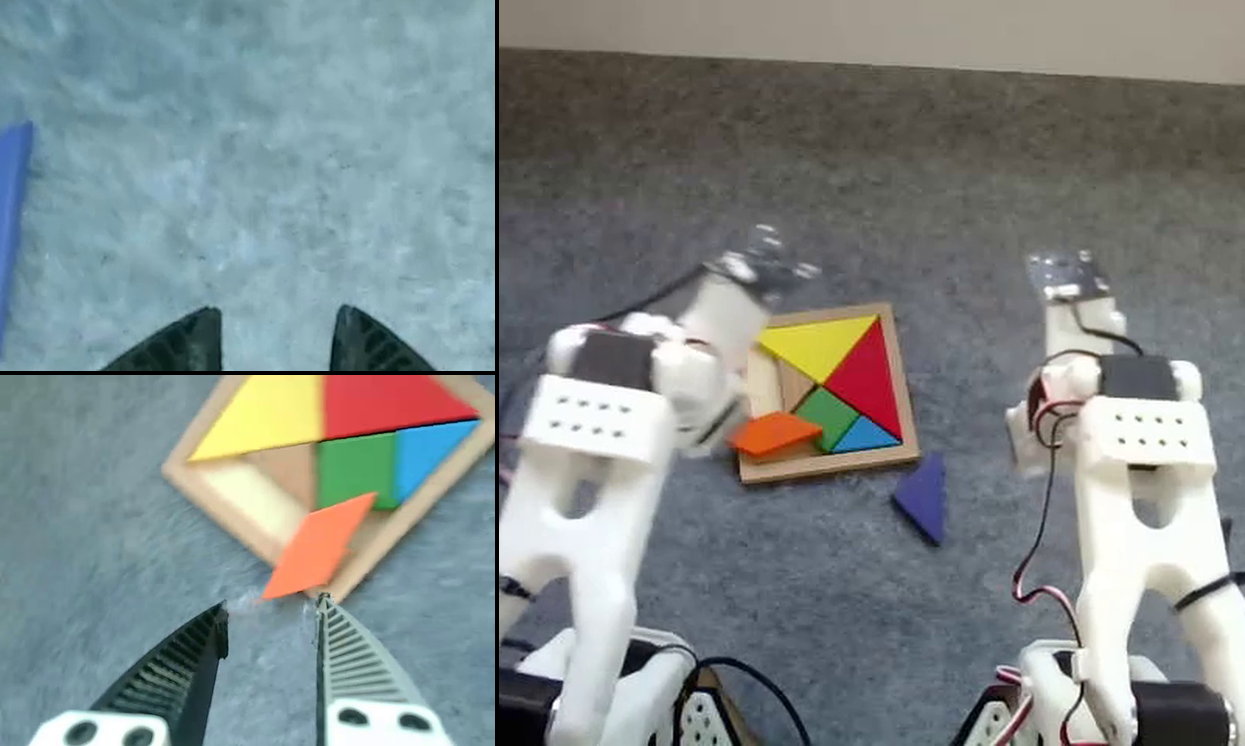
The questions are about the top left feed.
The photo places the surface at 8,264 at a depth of 0.168 metres.
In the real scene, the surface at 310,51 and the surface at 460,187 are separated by 0.051 metres, point to point.
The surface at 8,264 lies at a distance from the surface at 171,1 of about 0.075 metres.
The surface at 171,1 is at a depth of 0.159 metres.
